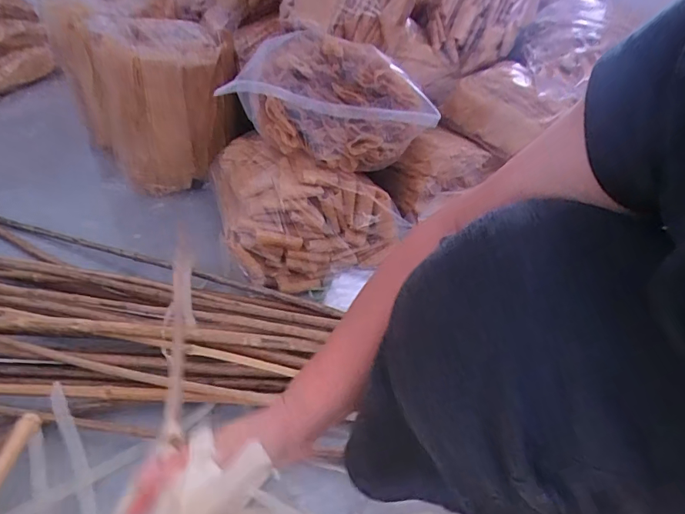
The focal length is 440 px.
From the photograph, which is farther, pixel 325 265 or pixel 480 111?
pixel 480 111

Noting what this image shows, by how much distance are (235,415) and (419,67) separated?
922mm

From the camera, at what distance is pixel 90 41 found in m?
0.959

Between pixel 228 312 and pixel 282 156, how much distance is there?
0.314 m

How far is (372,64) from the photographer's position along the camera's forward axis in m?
0.800

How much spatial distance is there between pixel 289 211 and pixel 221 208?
0.219 meters

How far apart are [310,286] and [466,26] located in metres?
0.759

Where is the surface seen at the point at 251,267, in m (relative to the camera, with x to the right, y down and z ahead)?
(-0.165, 0.019, 0.804)

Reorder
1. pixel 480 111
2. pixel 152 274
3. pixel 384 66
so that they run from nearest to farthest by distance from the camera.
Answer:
pixel 384 66 → pixel 152 274 → pixel 480 111

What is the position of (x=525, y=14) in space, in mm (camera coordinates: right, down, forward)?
(444, -589, 1080)

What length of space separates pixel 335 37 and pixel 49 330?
2.305ft

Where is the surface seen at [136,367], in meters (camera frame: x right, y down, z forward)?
(-0.312, 0.167, 0.675)

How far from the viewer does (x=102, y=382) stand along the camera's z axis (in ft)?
2.192

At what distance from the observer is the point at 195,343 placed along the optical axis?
0.673 metres

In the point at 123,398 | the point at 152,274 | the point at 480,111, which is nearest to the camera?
the point at 123,398

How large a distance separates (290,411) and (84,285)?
618 mm

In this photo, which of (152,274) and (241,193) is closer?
(241,193)

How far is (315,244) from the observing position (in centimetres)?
83.9

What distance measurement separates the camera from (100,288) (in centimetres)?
79.2

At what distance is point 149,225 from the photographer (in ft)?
3.454

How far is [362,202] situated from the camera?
0.817 metres

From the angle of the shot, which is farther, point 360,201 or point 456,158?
point 456,158

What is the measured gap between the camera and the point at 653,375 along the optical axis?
0.201m
